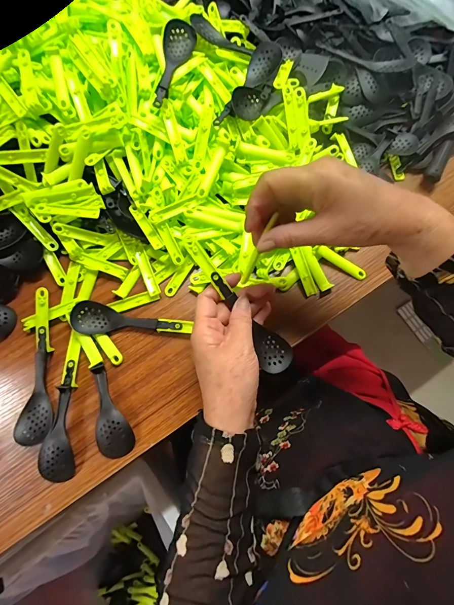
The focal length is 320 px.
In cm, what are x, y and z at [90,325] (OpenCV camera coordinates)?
(-16.6, 2.7, 38.6)

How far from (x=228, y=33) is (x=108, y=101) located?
0.656ft

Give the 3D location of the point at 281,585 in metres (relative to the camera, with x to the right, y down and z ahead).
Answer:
(0.037, 0.194, 0.217)

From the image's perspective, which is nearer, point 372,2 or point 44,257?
point 44,257

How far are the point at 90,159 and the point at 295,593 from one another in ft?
1.508

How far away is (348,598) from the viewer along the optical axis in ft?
0.599

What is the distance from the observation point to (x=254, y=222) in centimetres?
28.3

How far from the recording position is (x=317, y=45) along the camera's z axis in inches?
17.35

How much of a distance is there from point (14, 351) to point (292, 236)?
358mm

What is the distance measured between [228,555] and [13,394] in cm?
29.8

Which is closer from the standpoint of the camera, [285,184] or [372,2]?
[285,184]

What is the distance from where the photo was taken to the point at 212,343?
0.981 feet

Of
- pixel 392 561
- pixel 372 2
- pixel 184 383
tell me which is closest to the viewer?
pixel 392 561

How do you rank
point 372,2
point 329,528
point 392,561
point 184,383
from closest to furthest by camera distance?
1. point 392,561
2. point 329,528
3. point 184,383
4. point 372,2

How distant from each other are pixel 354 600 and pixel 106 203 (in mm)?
435

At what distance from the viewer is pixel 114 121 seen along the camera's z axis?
0.381 m

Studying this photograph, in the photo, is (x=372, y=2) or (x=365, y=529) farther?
(x=372, y=2)

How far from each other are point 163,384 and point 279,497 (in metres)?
0.172

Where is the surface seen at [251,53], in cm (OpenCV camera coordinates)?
(3.2, -32.8, 41.8)

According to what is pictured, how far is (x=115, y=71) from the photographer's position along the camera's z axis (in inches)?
15.06

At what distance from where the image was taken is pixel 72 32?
0.385 meters

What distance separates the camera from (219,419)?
0.276m

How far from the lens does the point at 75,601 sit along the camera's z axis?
0.814 metres
